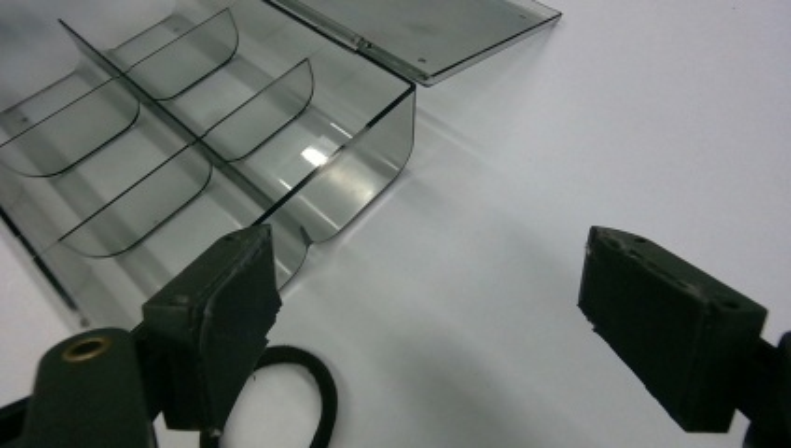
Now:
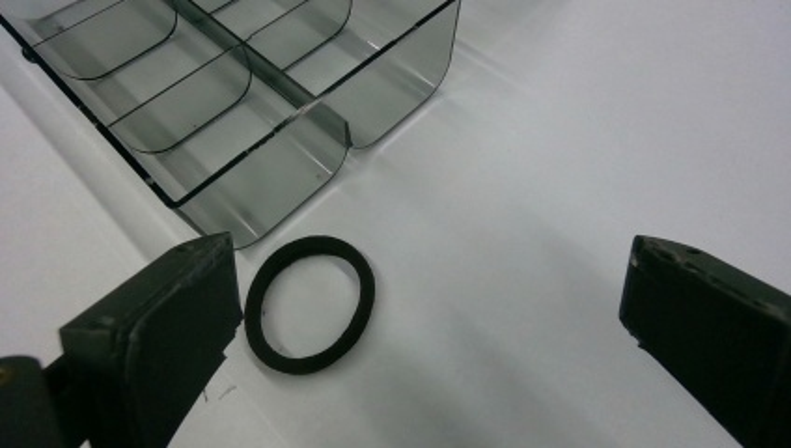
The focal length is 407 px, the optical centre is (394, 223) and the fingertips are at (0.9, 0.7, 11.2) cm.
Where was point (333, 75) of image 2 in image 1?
[295, 156]
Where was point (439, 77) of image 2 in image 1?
[403, 160]
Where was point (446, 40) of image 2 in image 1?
[407, 128]
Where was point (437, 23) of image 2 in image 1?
[393, 117]
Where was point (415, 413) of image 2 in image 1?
out of view
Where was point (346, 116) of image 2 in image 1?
[304, 219]
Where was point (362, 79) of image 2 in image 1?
[323, 175]
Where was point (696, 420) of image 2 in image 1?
out of view
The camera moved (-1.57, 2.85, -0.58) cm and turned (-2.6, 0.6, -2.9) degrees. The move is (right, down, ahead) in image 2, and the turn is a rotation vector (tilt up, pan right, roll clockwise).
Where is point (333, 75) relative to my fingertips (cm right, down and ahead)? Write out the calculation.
Match in image 1: (295, 156)
Lens distortion: small
With the camera's turn undone = (295, 156) rotated by (2.6, -0.6, 2.9) degrees = (294, 132)
Disparity in y = 132 - 75 = 57 px
Pixels from centre = 132 - 223 = -91 px
Depth = (focal length · move down - pixels from centre · move ahead) / disparity = (407 · 2.85 - (-91) · (-0.58)) / 57 = (1159.95 - 52.78) / 57 = 1107.17 / 57 = 19.4 cm
Right of the camera = (x - centre x) · depth / focal length = (333 - 394) · 19.4 / 407 = -2.9 cm
Down from the camera = (y - centre y) · depth / focal length = (75 - 223) · 19.4 / 407 = -7.1 cm
Offset = (right, down, depth) - fingertips = (-2.9, -7.1, 19.4) - (0.9, 0.7, 11.2) = (-3.8, -7.8, 8.2) cm
Between the fingers? no
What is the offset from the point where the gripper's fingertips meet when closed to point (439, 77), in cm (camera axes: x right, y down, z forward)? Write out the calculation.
Match in image 1: (403, 160)
Lens distortion: small
With the camera's turn undone = (403, 160) rotated by (2.6, -0.6, 2.9) degrees = (402, 141)
Disparity in y = 141 - 77 = 64 px
Pixels from centre = 141 - 223 = -82 px
Depth = (focal length · move down - pixels from centre · move ahead) / disparity = (407 · 2.85 - (-82) · (-0.58)) / 64 = (1159.95 - 47.56) / 64 = 1112.39 / 64 = 17.4 cm
Right of the camera = (x - centre x) · depth / focal length = (439 - 394) · 17.4 / 407 = 1.9 cm
Down from the camera = (y - centre y) · depth / focal length = (77 - 223) · 17.4 / 407 = -6.2 cm
Offset = (right, down, depth) - fingertips = (1.9, -6.2, 17.4) - (0.9, 0.7, 11.2) = (1.0, -6.9, 6.2) cm
Between the fingers? no
